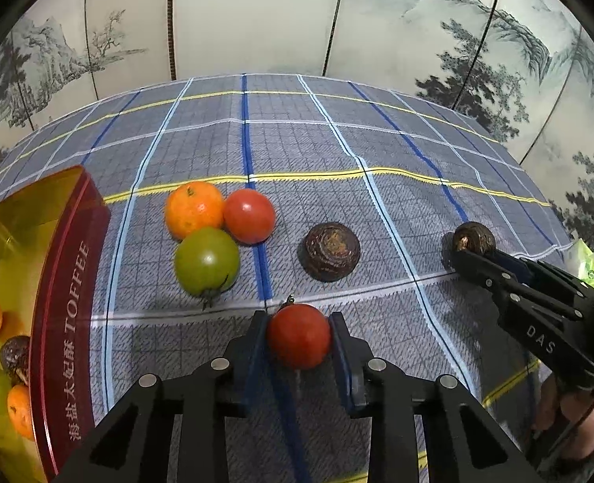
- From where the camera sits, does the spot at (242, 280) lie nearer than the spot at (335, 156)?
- Yes.
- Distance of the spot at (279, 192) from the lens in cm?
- It's roughly 18.5 cm from the lens.
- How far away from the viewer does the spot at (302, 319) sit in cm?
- Looks like 9.8 cm.
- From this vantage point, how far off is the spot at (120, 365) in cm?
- I'd estimate 9.6 cm.
